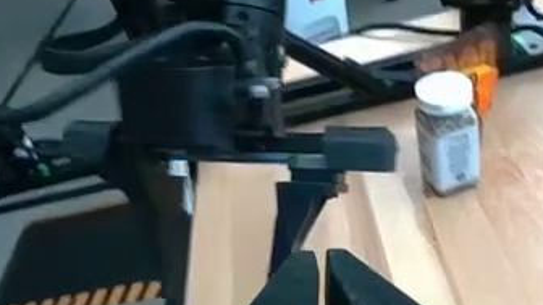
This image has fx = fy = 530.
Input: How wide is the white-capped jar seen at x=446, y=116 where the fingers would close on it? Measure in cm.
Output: 5.0
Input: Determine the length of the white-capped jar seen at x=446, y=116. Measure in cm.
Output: 11.0
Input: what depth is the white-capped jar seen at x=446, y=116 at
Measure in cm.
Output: 43.0
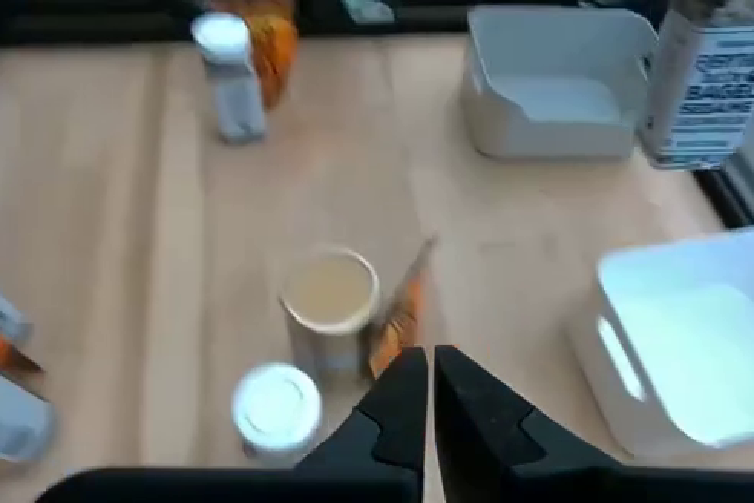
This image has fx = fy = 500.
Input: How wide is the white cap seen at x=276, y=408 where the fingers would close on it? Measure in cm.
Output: 4.6
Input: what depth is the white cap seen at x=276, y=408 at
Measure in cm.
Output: 25.8
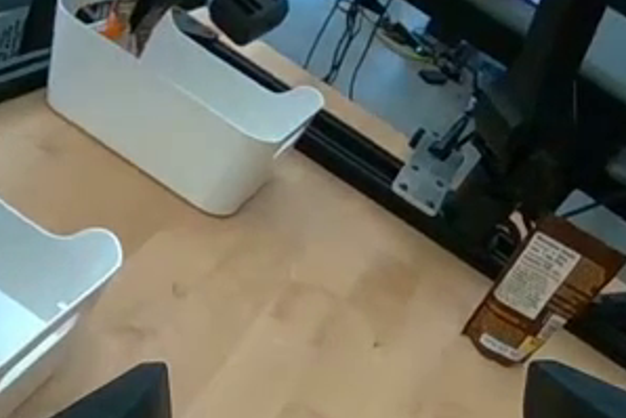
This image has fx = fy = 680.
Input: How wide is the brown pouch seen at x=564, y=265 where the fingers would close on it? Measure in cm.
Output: 6.2
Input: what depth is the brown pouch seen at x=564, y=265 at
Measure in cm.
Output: 49.7
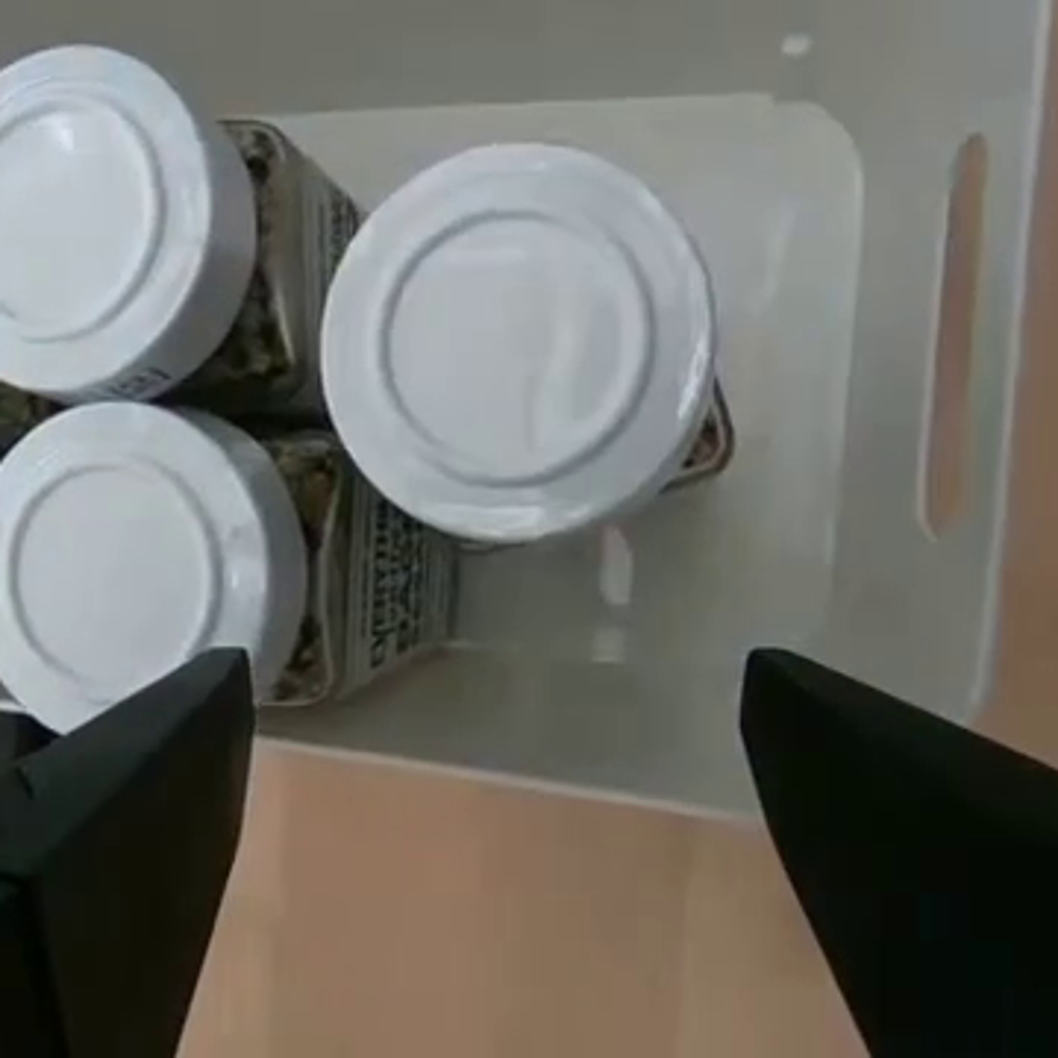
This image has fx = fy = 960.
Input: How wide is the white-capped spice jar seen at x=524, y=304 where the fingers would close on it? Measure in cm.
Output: 4.3
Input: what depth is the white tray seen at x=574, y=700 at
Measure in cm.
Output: 21.2
